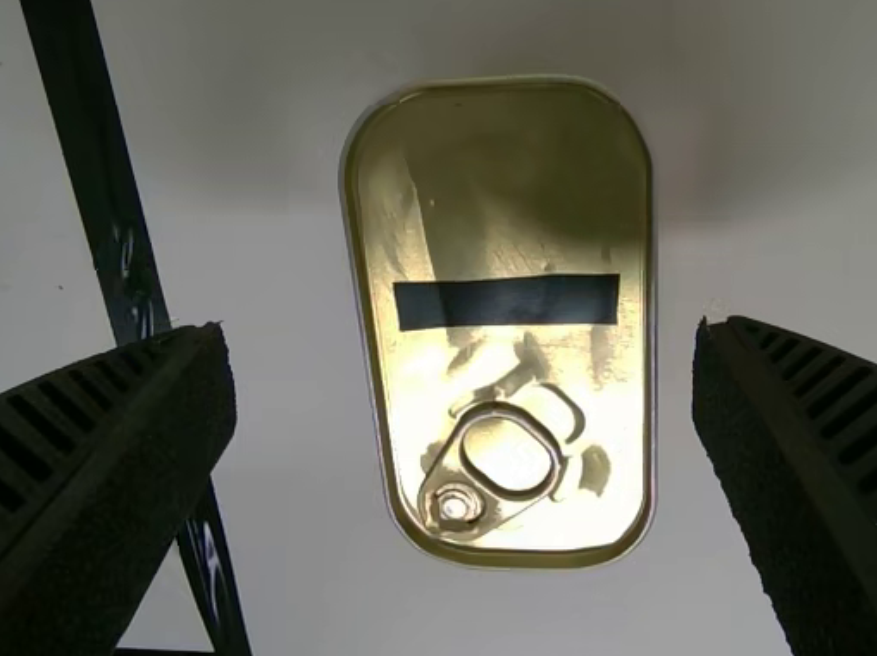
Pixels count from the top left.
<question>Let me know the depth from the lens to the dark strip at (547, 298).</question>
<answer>13.0 cm</answer>
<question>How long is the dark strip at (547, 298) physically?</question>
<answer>4.3 cm</answer>
